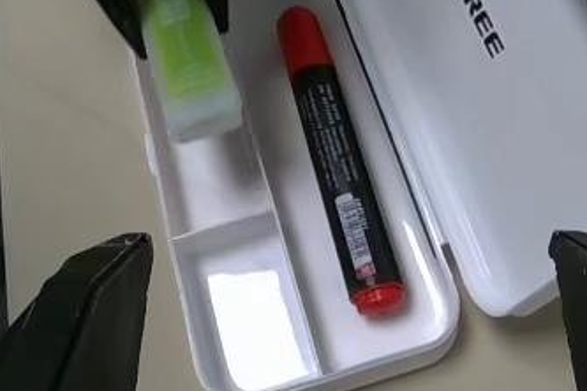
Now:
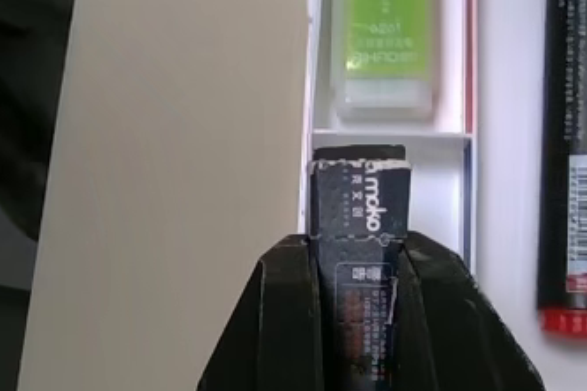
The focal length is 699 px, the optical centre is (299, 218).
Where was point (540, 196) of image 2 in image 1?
[330, 231]
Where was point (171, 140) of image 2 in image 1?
hidden
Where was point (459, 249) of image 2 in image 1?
[294, 284]
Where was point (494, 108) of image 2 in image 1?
[288, 190]
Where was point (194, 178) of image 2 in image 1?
hidden
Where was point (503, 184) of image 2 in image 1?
[308, 233]
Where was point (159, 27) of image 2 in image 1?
[62, 212]
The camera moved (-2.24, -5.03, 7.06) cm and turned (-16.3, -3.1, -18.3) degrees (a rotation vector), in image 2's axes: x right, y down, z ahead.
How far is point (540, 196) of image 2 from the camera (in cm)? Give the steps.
Match in image 1: (330, 231)
Lens distortion: small
With the camera's turn undone = (330, 231) rotated by (16.3, 3.1, 18.3) degrees = (396, 47)
Shift in y = 47 − 196 = -149 px
Pixels from centre = 47 − 218 = -171 px
Depth = (focal length × move down − pixels from centre × move ahead) ÷ shift = (699 × (-5.03) − (-171) × 7.06) ÷ (-149) = (-3515.97 − (-1207.26)) ÷ (-149) = -2308.71 ÷ (-149) = 15.5 cm
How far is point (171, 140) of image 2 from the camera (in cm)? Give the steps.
Match in image 1: hidden, so can't triangulate
Depth by eye ≈ 17.4 cm
